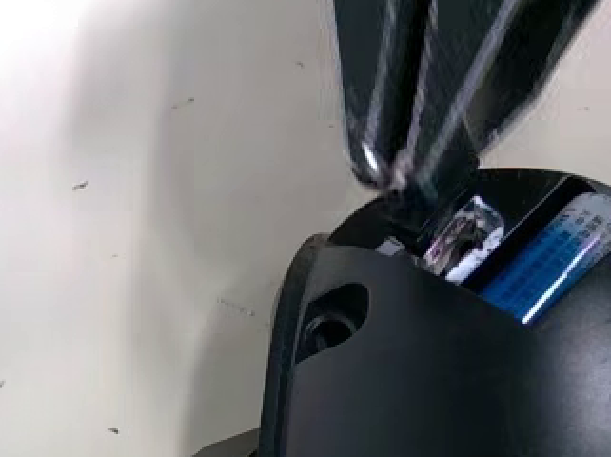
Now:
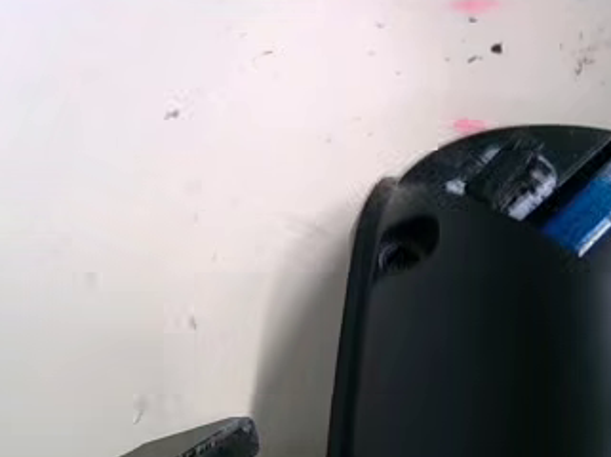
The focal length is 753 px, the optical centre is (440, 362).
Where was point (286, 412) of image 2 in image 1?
out of view
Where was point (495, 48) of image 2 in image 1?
hidden
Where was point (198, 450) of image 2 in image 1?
on the gripper
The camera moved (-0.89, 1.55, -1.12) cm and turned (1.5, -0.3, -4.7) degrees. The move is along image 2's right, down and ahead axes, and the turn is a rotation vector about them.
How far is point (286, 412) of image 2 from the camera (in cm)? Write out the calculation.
In image 1: out of view, so can't triangulate
Estimated depth: about 12.0 cm
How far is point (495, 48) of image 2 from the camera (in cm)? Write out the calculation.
In image 1: hidden, so can't triangulate
Estimated depth: about 16.0 cm
